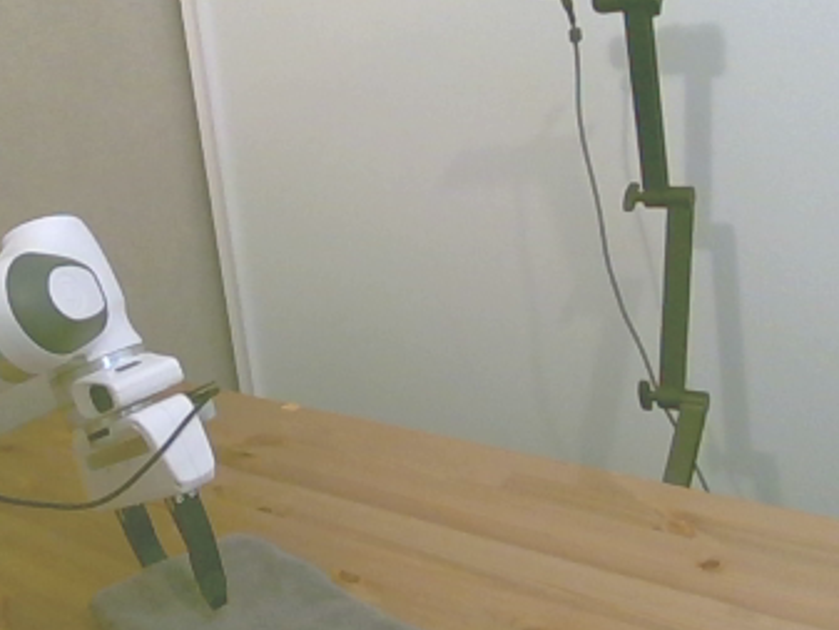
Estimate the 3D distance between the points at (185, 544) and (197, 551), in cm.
1.2
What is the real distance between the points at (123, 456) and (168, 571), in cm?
12.3
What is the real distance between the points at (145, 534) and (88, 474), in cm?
7.8
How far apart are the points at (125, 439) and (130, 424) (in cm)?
4.2
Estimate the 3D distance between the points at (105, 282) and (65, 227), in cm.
5.7
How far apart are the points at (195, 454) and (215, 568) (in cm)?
10.5
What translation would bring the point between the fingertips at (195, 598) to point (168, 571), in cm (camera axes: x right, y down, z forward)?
-2.7, -1.2, 3.6
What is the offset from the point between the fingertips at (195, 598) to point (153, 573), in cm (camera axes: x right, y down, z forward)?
-4.0, -1.2, 3.0
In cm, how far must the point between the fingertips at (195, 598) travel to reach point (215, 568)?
5.7
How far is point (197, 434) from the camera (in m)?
0.77
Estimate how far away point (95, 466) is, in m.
0.88
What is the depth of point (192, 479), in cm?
76.1
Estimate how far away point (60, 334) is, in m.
0.74
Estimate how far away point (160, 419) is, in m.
0.77
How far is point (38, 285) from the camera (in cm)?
73.4
